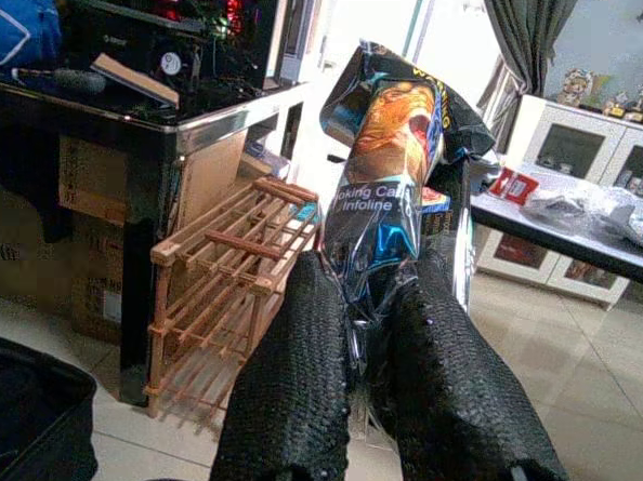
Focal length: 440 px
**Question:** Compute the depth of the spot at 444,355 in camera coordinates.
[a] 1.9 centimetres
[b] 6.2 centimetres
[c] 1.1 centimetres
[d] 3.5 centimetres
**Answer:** b

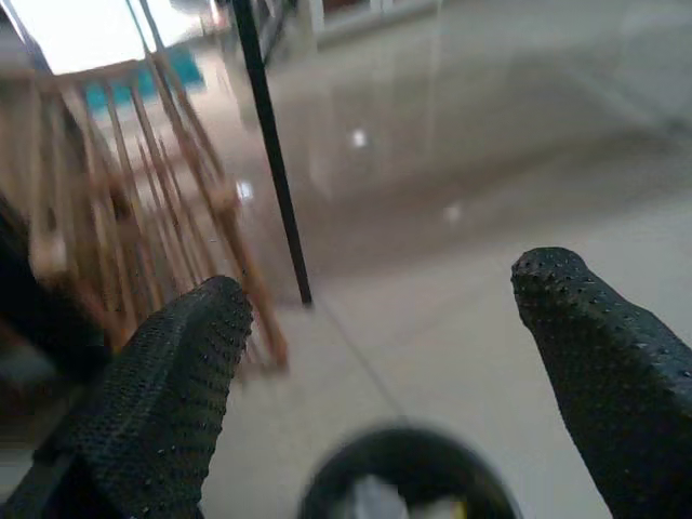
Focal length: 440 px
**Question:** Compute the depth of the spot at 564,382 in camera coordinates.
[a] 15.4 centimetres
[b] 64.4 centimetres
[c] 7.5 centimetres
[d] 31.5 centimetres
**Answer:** c

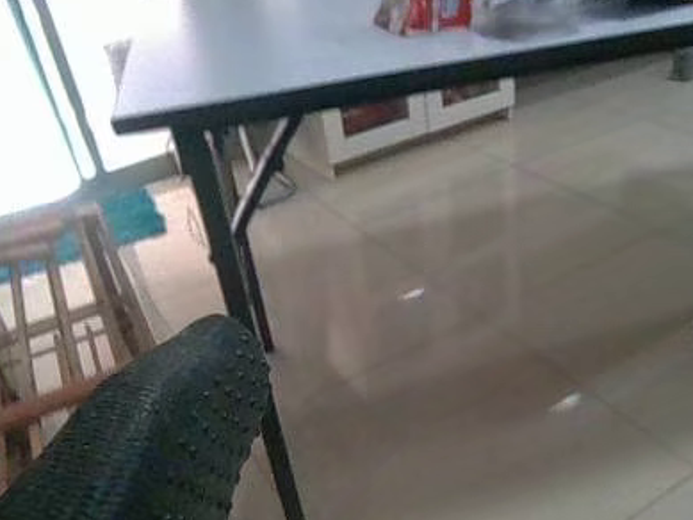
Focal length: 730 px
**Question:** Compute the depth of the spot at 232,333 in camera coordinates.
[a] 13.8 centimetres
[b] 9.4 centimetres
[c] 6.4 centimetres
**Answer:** b

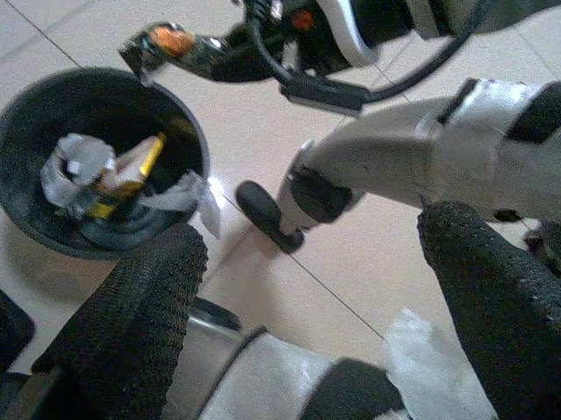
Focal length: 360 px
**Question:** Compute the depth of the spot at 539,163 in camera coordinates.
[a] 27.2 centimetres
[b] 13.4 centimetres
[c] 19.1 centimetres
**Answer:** c

